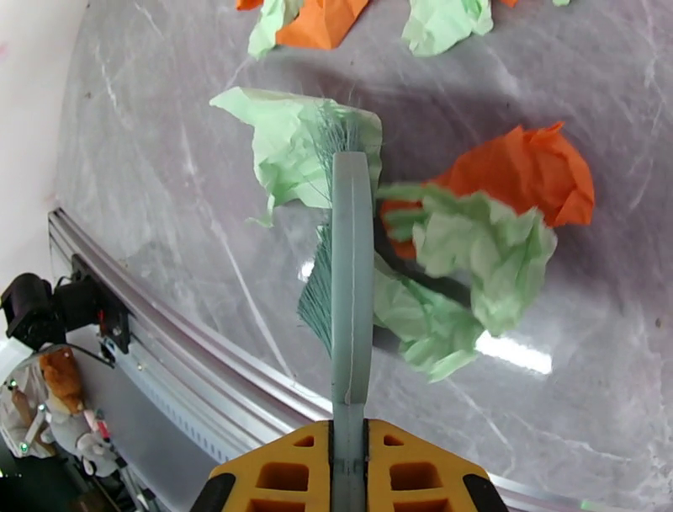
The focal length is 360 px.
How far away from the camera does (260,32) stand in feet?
0.579

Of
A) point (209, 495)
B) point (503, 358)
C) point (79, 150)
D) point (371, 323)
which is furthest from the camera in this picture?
point (79, 150)

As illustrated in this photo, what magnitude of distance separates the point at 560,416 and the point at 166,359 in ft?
1.137

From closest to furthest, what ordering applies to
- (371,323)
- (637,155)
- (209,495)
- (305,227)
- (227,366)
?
(209,495) → (371,323) → (637,155) → (305,227) → (227,366)

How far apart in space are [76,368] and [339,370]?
78.9 centimetres

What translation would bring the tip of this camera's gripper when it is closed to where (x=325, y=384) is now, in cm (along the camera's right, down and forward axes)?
(-1.6, 3.2, 12.8)

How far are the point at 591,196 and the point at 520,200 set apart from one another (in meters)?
0.032

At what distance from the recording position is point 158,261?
0.946 feet

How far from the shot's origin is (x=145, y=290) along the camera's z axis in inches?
12.34

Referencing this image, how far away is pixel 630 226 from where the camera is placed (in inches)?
4.59

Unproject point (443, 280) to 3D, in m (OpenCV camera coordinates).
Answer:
(0.046, 0.011, 0.165)

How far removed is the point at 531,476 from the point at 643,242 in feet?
0.484

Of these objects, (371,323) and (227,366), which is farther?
(227,366)

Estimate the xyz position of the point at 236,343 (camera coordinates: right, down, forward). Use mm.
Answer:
(-82, 64, 253)

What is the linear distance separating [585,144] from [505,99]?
1.63 inches

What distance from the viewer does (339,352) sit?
0.081 meters

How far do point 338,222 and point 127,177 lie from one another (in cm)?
31.1

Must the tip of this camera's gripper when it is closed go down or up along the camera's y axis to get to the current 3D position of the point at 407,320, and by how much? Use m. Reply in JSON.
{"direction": "up", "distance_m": 0.020}

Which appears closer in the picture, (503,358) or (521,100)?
(521,100)

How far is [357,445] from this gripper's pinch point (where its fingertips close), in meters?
0.016

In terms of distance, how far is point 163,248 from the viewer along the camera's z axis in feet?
0.916

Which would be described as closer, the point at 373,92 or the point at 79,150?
the point at 373,92

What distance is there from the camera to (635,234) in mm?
116

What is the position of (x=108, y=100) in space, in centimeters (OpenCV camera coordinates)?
(-27.5, -18.0, 30.4)

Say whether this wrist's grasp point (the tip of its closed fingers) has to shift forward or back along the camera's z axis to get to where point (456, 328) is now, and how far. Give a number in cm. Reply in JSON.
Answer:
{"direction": "forward", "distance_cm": 6.7}

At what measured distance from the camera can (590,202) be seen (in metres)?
0.116

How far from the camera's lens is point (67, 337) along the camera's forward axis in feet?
1.791
